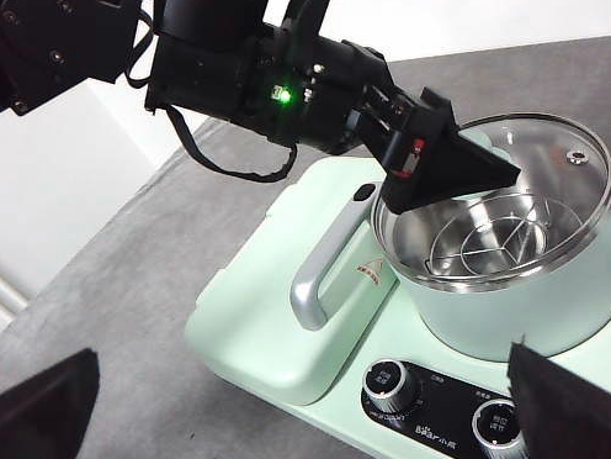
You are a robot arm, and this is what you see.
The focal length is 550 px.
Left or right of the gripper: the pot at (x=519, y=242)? Pretty sure it's right.
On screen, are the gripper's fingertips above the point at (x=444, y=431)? Yes.
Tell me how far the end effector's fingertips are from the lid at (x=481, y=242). 30.3 cm in a straight line.
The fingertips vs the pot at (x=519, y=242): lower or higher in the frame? The fingertips are lower in the frame.
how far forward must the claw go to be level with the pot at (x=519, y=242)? 25.0 cm more.
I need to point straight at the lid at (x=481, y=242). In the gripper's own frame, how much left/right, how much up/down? Move the gripper 12.7 cm to the right and 7.9 cm down.
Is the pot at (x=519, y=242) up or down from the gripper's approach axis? In the gripper's own frame, pointing straight at the pot at (x=519, y=242) requires the gripper to move down.
